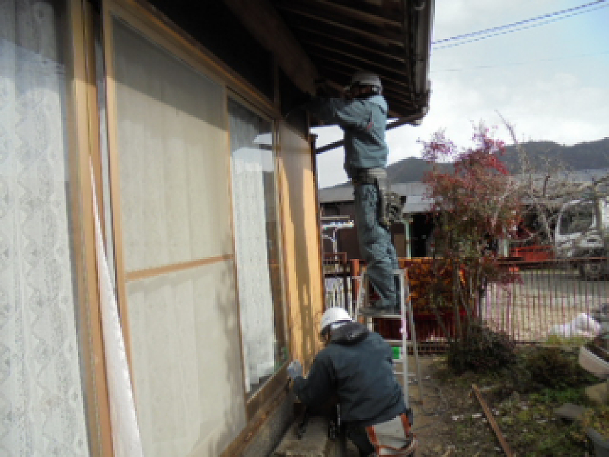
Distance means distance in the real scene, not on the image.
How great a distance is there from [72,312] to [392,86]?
432 centimetres

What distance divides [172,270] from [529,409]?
369 cm

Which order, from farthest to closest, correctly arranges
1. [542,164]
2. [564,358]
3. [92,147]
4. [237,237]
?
[542,164] → [564,358] → [237,237] → [92,147]

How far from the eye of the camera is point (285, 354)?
368 centimetres

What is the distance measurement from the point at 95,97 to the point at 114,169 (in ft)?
0.91

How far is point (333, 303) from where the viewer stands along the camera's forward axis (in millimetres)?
6773

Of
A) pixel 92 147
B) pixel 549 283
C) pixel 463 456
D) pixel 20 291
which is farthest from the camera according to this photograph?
pixel 549 283

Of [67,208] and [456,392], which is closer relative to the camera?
[67,208]

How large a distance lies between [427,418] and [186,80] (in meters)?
3.74

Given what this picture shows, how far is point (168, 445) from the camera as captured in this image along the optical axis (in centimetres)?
197

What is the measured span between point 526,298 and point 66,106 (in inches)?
261

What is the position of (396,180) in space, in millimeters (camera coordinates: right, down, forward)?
(7724, -4029, 36875)

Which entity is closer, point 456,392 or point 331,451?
point 331,451

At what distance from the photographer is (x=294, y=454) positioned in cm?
284

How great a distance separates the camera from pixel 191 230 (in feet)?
7.58

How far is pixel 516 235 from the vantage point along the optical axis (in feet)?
19.8

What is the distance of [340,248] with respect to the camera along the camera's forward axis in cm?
1752

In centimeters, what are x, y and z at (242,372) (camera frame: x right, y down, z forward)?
(-39, 90, 274)

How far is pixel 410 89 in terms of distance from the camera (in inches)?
174

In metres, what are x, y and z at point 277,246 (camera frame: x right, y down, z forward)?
(-0.23, 0.15, 3.76)

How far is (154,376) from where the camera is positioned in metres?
1.91

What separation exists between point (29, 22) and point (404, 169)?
167 ft

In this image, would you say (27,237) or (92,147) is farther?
(92,147)
